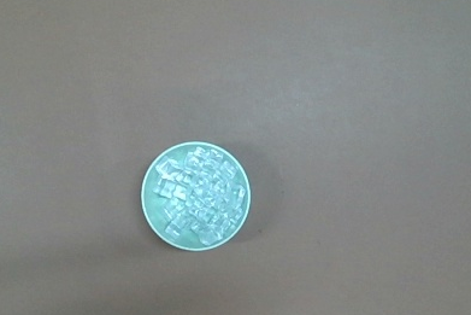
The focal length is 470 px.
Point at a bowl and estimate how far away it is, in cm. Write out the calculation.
Pixel: (196, 196)
Edges: (156, 157), (234, 235)
Size in pixels = sqrt((234 - 156)^2 + (235 - 157)^2) = 110 px
Actual size ≈ 13.5 cm
Distance = focal length * actual size / size in pixels = 470 * 13.5 / 110 = 57.7 cm
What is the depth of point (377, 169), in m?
0.625
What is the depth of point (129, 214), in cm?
62.9
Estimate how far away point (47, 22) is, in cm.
59.7
